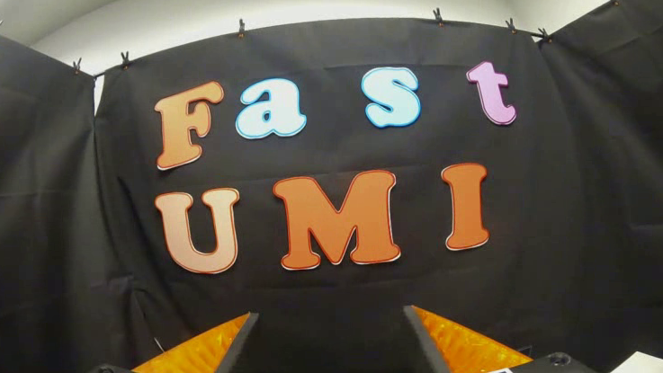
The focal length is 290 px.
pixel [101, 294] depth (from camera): 73.4 centimetres.
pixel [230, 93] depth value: 96.5 centimetres.
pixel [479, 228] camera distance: 89.8 centimetres.
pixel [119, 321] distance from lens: 76.1 centimetres.
